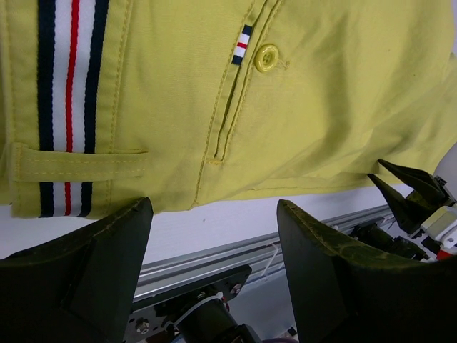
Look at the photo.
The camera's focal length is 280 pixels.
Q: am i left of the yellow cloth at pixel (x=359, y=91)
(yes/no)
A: Yes.
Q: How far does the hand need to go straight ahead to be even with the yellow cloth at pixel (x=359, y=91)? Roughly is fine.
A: 9 cm.
